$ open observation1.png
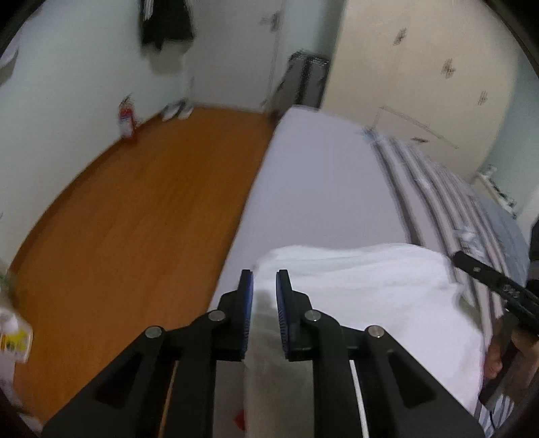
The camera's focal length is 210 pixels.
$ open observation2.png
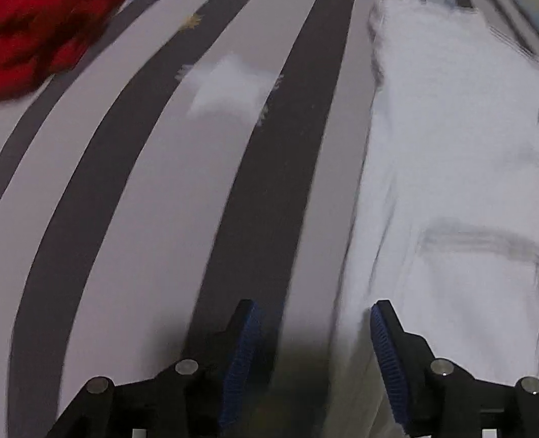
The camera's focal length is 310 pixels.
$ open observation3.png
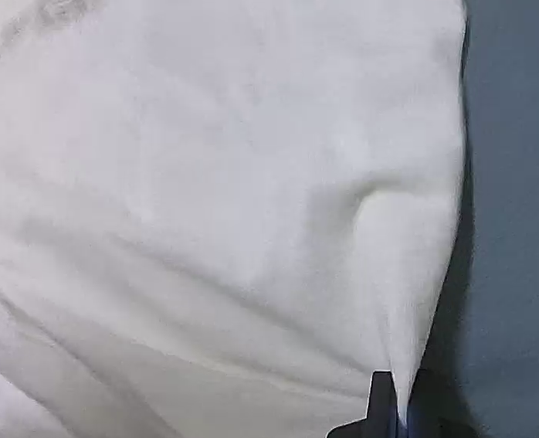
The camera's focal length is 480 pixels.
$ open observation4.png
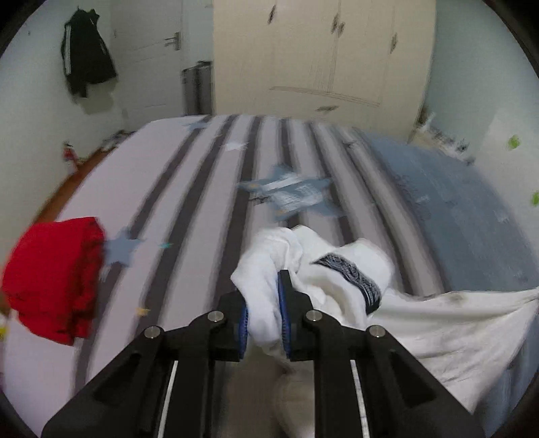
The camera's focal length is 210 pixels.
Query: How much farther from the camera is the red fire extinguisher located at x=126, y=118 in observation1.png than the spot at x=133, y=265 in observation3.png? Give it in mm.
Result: 1010 millimetres.
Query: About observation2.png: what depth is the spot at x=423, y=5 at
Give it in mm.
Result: Approx. 286 millimetres.
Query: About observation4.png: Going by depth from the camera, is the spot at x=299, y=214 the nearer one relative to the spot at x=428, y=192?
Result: Yes.
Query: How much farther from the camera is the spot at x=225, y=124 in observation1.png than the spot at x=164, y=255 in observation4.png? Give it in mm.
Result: 1383 millimetres.
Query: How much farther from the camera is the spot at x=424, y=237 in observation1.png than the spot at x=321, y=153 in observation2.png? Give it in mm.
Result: 153 millimetres.
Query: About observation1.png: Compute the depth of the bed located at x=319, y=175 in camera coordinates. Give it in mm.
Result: Approx. 397 millimetres.
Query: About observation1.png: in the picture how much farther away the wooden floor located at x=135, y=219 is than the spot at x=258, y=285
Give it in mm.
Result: Approx. 776 millimetres.
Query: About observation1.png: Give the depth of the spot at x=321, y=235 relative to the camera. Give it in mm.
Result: Approx. 296 millimetres.
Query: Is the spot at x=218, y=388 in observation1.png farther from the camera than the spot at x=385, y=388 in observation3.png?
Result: Yes.
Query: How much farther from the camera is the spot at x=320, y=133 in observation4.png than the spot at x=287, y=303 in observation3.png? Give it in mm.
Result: 544 millimetres.
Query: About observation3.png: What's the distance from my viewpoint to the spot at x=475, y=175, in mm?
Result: Approx. 143 millimetres.
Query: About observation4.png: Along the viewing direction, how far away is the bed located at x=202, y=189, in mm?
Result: Approx. 454 millimetres.
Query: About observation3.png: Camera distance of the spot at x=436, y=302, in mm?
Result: Approx. 130 millimetres.
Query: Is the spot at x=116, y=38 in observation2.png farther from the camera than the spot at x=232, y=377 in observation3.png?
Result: Yes.
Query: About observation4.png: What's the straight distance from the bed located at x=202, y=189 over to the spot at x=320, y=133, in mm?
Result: Approx. 489 millimetres.
